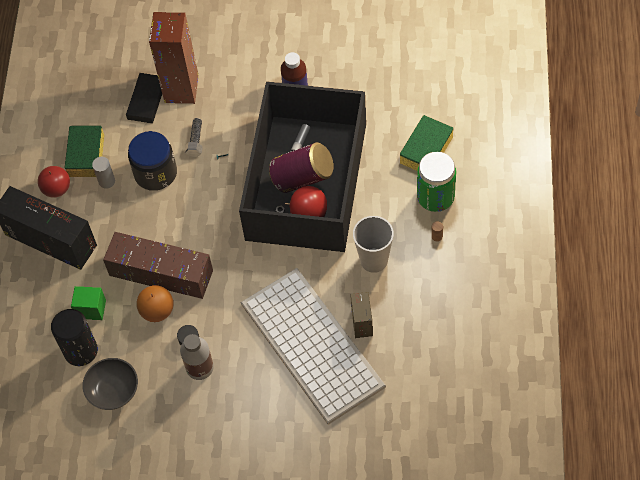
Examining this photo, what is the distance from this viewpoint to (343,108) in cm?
291.6

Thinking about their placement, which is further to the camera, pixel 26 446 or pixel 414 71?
pixel 414 71

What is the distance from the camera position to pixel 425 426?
8.687ft

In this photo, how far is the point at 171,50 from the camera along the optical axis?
2850 millimetres

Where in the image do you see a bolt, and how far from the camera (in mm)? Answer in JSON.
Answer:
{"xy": [194, 139], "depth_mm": 2942}

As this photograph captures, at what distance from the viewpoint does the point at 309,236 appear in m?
2.793

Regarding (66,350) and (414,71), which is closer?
(66,350)

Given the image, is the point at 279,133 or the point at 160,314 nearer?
the point at 160,314

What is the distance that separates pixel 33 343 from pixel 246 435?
45.8 centimetres

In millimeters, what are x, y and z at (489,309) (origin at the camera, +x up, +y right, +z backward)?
(-133, 323, -2754)

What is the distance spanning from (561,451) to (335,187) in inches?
27.39

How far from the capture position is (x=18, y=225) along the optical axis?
2.797 m

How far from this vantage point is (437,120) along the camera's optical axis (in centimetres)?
296.4

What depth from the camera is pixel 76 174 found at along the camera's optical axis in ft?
9.616

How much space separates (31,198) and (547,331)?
1.025 metres

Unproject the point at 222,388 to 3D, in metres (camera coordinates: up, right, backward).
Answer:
(-0.278, -0.183, -2.704)

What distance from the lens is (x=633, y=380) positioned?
10.943 feet

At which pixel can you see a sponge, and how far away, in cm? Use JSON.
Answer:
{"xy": [425, 141], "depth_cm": 289.7}

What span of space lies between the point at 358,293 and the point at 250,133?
46.8 cm
